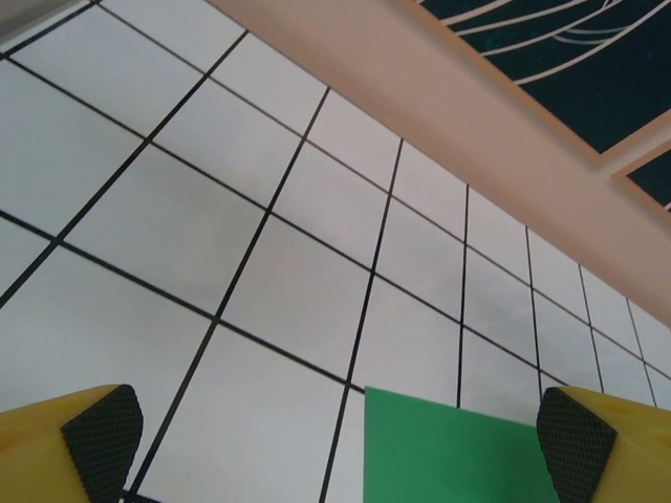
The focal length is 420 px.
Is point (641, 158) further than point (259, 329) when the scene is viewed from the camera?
Yes

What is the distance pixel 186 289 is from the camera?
25.9 cm

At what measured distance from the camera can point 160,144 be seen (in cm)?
30.2

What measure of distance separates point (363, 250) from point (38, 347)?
0.234 m

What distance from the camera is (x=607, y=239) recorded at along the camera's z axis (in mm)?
537

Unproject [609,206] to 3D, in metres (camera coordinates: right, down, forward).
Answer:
(0.336, -0.057, 0.500)

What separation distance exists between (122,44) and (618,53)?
1.429ft

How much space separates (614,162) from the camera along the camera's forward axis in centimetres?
45.8

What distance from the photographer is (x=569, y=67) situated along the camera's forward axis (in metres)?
0.398

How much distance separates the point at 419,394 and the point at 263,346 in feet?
0.421

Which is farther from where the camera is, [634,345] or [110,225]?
[634,345]

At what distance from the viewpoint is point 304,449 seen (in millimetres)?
249

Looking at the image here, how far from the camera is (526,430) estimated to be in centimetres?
35.2

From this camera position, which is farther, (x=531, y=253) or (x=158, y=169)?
(x=531, y=253)

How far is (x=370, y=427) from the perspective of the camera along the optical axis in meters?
0.278

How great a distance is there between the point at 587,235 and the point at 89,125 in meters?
0.566

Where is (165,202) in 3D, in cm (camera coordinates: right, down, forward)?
(-11.4, -3.5, 28.0)
